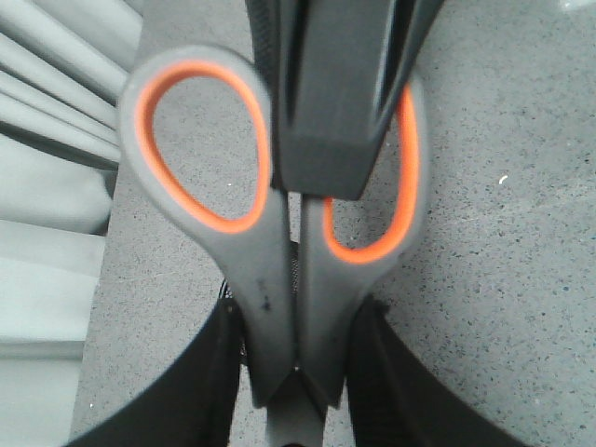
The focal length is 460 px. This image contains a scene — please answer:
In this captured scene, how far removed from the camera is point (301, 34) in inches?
3.33

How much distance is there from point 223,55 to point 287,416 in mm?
84

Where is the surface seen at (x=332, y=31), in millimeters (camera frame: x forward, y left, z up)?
(85, -6, 32)

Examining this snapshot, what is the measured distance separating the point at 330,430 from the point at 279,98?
34.2 centimetres

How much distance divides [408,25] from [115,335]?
1.676ft

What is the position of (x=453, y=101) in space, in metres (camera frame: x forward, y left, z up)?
(0.418, -0.141, 0.094)

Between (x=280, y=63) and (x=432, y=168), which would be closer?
(x=280, y=63)

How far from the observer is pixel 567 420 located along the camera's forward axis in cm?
29.5

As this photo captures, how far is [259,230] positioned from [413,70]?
0.157 feet

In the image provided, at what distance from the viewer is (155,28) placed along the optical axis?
714 mm

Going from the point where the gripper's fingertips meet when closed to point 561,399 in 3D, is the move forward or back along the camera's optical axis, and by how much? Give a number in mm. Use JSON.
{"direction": "forward", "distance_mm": 185}

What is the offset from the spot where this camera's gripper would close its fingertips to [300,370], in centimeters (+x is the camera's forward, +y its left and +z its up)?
(-0.7, -0.1, -0.6)

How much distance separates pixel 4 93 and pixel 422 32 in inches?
22.12

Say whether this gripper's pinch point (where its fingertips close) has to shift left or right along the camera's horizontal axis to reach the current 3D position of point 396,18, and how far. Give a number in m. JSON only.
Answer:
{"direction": "right", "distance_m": 0.019}

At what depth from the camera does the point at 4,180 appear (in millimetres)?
512

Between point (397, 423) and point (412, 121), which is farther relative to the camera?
point (412, 121)

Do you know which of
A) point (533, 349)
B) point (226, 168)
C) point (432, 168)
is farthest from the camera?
point (226, 168)

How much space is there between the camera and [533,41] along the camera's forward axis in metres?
0.401

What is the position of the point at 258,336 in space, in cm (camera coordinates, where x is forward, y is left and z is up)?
(10.4, 0.9, -3.0)

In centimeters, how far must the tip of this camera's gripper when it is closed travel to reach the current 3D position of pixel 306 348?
1.1

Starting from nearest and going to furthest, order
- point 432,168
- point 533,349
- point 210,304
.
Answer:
point 533,349 → point 432,168 → point 210,304

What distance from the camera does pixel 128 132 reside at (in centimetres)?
9.2

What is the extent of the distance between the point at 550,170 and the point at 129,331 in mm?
437

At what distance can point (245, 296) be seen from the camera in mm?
101

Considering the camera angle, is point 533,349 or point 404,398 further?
point 533,349

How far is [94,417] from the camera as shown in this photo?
48.2 cm

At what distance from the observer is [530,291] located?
0.333 m
